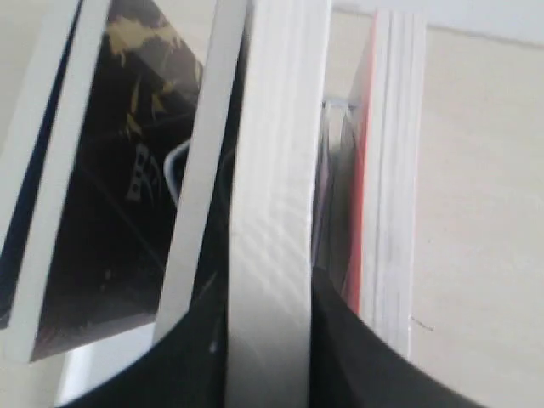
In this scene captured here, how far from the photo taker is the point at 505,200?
0.33m

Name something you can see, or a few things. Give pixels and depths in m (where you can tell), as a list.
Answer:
- black-covered book [120, 170]: 0.179 m
- red-spined book [391, 170]

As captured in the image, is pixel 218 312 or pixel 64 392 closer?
pixel 218 312

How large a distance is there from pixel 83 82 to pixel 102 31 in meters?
0.02

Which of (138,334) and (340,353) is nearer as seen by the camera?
(340,353)

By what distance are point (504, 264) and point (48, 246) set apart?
310mm

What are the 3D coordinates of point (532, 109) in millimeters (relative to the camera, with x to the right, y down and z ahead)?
(205, -61, 332)

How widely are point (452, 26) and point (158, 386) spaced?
0.36 metres

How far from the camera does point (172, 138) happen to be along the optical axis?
0.22 m

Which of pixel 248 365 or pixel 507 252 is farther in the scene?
pixel 507 252

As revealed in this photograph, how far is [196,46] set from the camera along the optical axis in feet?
1.23

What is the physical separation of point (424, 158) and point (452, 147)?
0.02 m

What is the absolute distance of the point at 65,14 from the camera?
0.517ft

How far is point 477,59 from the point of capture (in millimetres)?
341

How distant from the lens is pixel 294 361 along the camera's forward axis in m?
0.07

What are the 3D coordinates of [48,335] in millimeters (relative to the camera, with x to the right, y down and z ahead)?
(-80, 54, 153)

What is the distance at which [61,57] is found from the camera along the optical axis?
0.512 feet

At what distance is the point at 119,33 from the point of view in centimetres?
16.3
